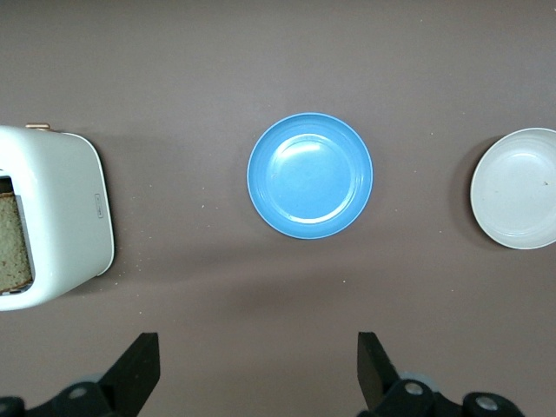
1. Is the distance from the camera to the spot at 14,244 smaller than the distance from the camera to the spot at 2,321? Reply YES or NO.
YES
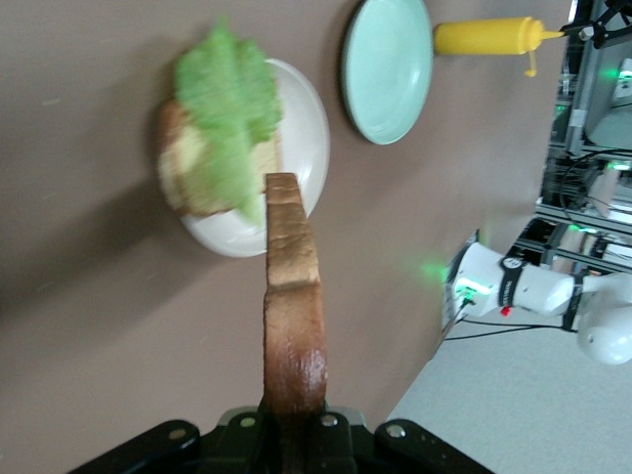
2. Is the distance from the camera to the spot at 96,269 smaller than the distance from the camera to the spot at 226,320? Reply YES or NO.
YES
